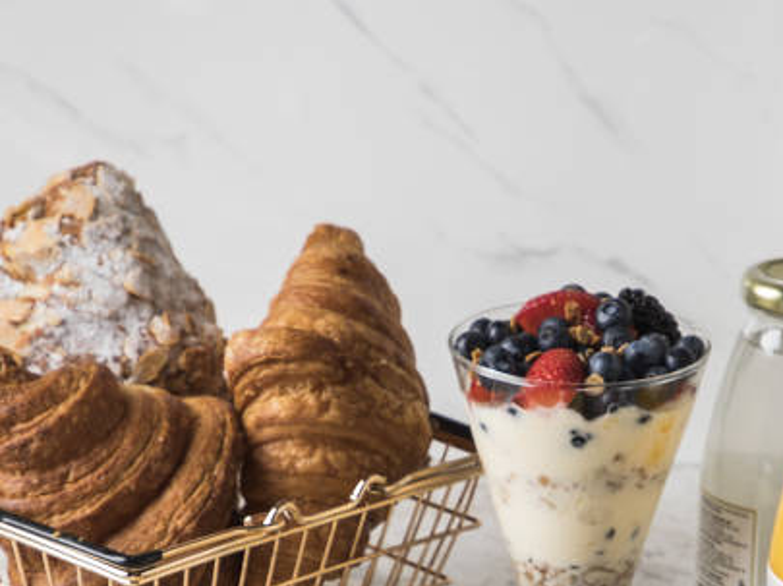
The real-world width of the plain croissant at (327, 381) is close to 73mm.
From where the picture was taken, the plain croissant at (327, 381) is about 1131mm away.
